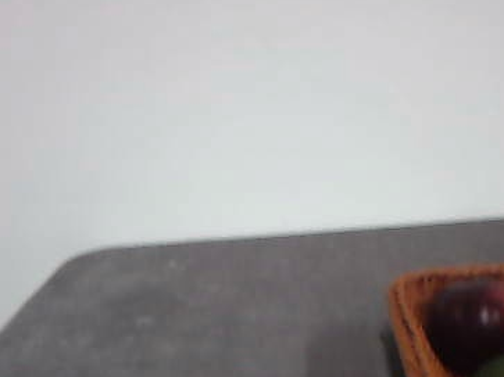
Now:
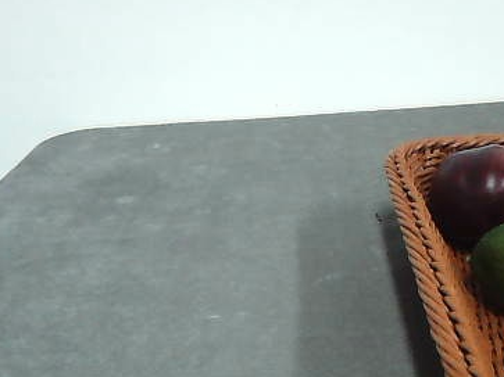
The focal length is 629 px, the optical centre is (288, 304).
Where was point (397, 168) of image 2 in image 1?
[397, 299]
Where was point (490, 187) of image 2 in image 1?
[484, 319]
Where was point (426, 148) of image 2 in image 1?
[424, 280]
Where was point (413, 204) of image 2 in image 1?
[412, 336]
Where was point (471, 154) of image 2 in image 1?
[464, 288]
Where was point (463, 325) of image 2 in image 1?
out of view
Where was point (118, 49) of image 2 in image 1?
[139, 177]
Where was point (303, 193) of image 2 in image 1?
[311, 313]
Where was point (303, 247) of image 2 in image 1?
[311, 369]
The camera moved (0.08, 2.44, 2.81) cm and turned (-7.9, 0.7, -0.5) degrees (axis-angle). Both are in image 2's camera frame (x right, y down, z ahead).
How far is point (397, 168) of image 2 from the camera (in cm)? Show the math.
Same point in image 1: (397, 299)
Lens distortion: small
Without the rotation = (397, 299) rotated by (7.9, -0.7, 0.5) degrees = (391, 213)
Parallax in y = 213 - 168 = 45 px
Pixels from centre = 213 - 304 = -91 px
Depth = (focal length * move down - pixels from centre * move ahead) / parallax = (629 * 2.44 - (-91) * 2.81) / 45 = (1534.76 - (-255.71)) / 45 = 1790.47 / 45 = 39.8 cm
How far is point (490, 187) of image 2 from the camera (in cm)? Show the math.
Same point in image 1: (484, 319)
Lens distortion: small
Without the rotation = (484, 319) rotated by (7.9, -0.7, 0.5) degrees = (477, 234)
Parallax in y = 234 - 187 = 47 px
Pixels from centre = 234 - 304 = -70 px
Depth = (focal length * move down - pixels from centre * move ahead) / parallax = (629 * 2.44 - (-70) * 2.81) / 47 = (1534.76 - (-196.7)) / 47 = 1731.46 / 47 = 36.8 cm
